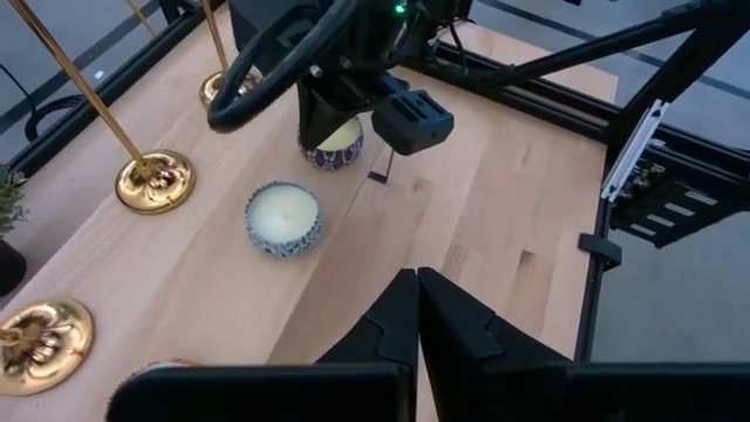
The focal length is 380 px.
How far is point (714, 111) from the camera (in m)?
2.02
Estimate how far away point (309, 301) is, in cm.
45.6
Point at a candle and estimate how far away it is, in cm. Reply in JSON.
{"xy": [283, 211], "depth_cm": 30.8}
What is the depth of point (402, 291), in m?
0.09
